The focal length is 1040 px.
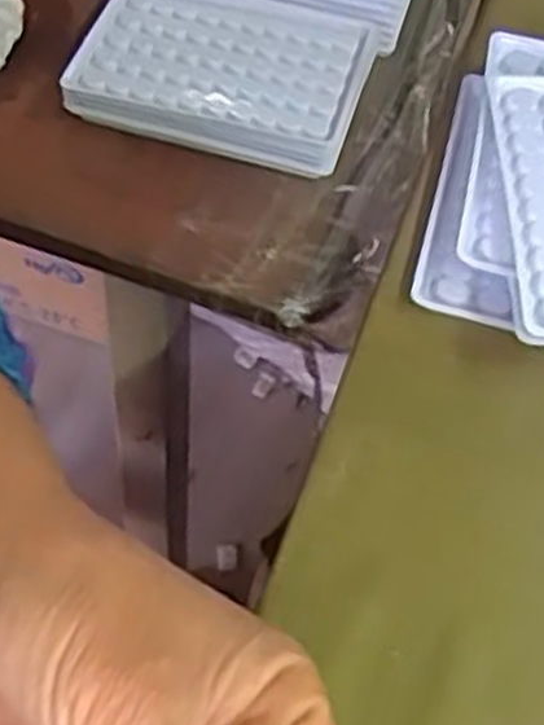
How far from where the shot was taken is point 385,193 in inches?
18.15

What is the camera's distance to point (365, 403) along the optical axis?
36.8 centimetres

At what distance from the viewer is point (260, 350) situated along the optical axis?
1.212 m

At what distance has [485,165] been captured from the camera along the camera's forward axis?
401mm

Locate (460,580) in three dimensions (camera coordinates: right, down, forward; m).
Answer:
(0.058, 0.067, 0.329)

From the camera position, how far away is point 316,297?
43.8cm

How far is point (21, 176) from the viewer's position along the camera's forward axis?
46.5 centimetres

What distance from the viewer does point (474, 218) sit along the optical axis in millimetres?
388

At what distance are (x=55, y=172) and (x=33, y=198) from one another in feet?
0.063

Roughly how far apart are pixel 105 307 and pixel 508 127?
303 millimetres

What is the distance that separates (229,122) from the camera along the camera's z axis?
451 mm

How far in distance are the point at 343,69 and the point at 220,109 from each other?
63 mm

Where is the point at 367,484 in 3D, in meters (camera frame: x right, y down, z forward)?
(0.031, 0.039, 0.348)

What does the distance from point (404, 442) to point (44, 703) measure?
162mm

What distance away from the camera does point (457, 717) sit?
30.8 centimetres

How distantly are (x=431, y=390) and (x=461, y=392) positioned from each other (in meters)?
0.010

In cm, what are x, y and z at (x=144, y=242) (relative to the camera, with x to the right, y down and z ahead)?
(-5.5, -5.2, 44.7)

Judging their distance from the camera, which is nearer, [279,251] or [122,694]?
[122,694]

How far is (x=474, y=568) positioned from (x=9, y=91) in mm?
315
